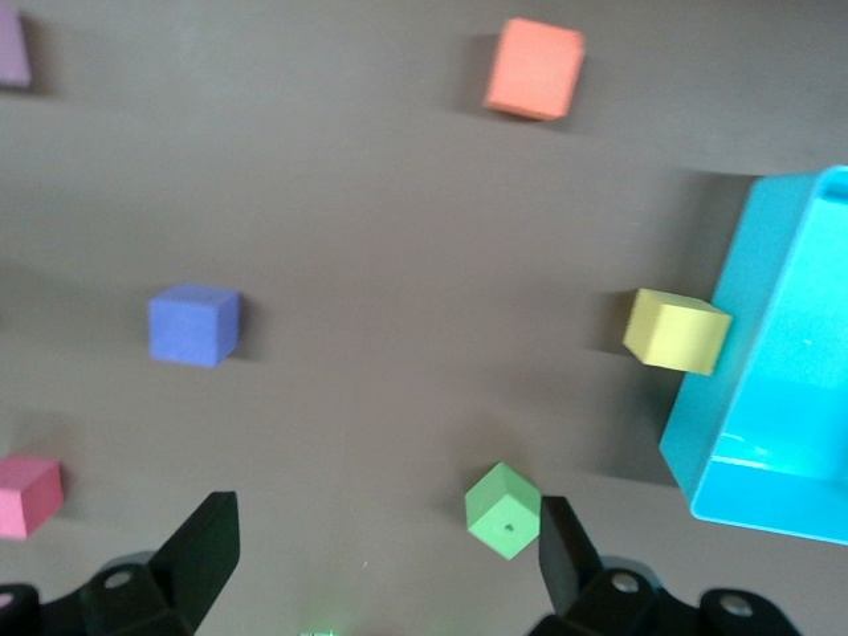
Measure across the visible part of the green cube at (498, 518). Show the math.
Real span ≈ 8.3 cm
Opposite edges: (481, 540), (528, 481)
Span in pixels = sqrt((528 - 481)^2 + (540 - 481)^2) = 75 px
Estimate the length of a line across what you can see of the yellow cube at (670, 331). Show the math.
Real span ≈ 8.8 cm
Opposite edges: (627, 322), (722, 342)
Span in pixels = sqrt((722 - 627)^2 + (342 - 322)^2) = 97 px
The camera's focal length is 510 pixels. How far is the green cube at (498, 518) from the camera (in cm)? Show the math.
Distance = focal length * real span / span in pixels = 510 * 8.3 / 75 = 56.4 cm
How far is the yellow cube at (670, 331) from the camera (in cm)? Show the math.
Distance = focal length * real span / span in pixels = 510 * 8.8 / 97 = 46.3 cm
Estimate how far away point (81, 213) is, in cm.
50.5
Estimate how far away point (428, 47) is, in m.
0.452
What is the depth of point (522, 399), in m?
0.552
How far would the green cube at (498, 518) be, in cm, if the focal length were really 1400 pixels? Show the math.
Distance = focal length * real span / span in pixels = 1400 * 8.3 / 75 = 154.9 cm
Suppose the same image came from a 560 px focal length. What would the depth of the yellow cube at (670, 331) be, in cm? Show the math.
Distance = focal length * real span / span in pixels = 560 * 8.8 / 97 = 50.8 cm
